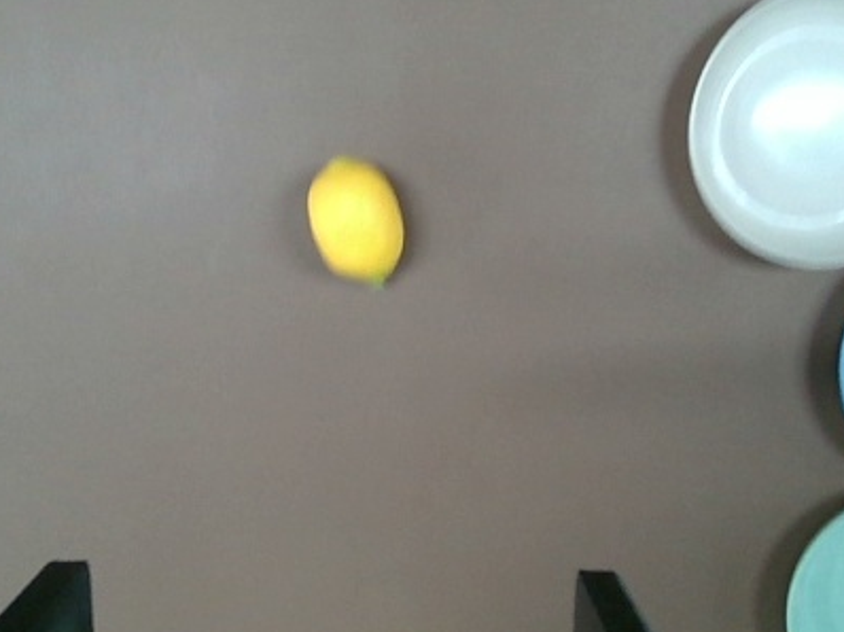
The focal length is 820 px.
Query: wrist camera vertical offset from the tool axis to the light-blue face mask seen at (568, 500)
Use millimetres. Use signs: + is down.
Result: Not in this picture
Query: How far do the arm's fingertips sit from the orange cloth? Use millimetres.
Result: Not in this picture
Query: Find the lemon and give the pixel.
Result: (355, 219)
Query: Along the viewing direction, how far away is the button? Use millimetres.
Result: Can't see any button
